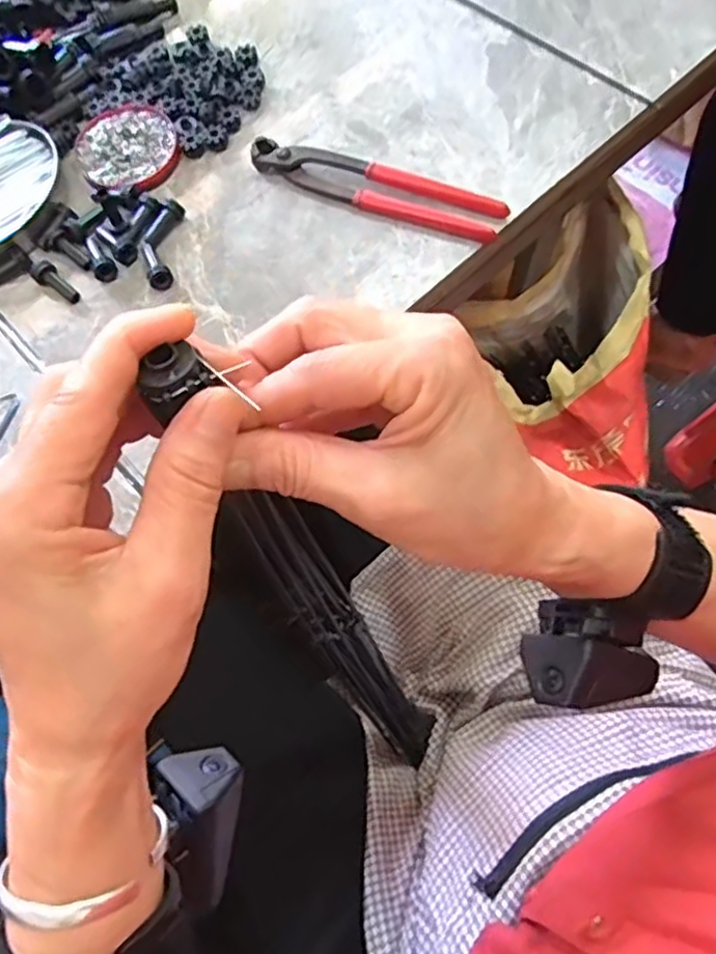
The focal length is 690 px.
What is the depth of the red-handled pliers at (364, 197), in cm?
52.9
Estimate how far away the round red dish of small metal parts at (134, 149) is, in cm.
55.7
